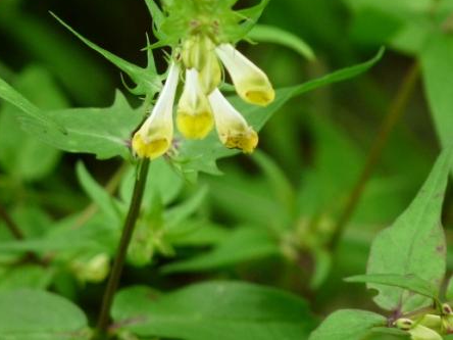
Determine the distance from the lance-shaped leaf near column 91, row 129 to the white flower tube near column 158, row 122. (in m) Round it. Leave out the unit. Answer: 0.02
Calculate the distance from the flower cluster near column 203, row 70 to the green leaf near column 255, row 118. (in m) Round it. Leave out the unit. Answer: 0.03
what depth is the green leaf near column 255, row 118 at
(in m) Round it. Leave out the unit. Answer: 0.20
